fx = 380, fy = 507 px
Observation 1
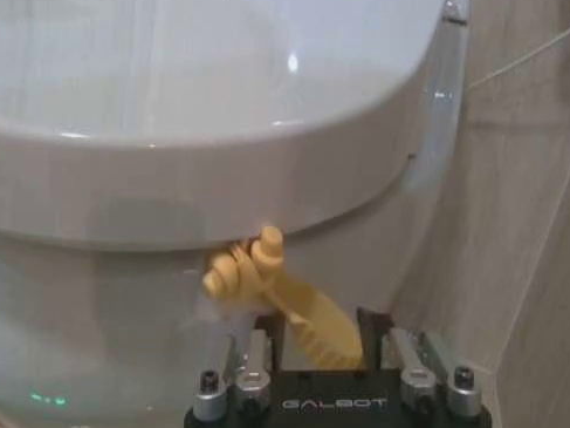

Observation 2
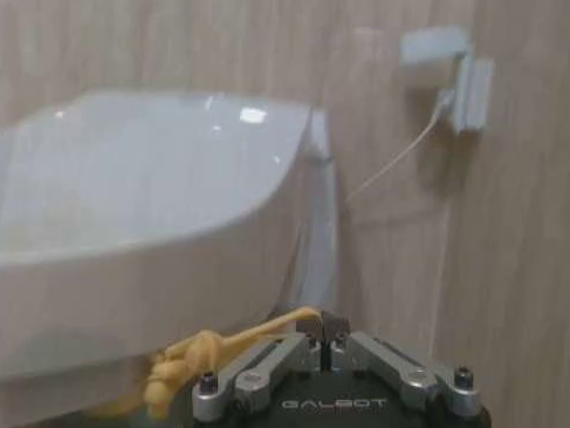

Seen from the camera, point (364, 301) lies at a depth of 77 centimetres.
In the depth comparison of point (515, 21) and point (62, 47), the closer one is point (515, 21).
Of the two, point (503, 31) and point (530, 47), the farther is point (503, 31).
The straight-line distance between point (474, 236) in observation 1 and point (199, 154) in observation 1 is 70 centimetres.
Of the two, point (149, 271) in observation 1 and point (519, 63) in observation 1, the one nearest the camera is point (149, 271) in observation 1.
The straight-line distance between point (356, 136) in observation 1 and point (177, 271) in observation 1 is 10 centimetres.
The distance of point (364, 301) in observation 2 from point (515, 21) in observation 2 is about 46 centimetres.
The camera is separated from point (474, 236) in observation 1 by 72 centimetres.
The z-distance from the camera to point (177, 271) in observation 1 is 17 centimetres.
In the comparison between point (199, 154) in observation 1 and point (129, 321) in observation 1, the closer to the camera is point (199, 154) in observation 1.
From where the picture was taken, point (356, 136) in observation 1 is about 18 centimetres away.
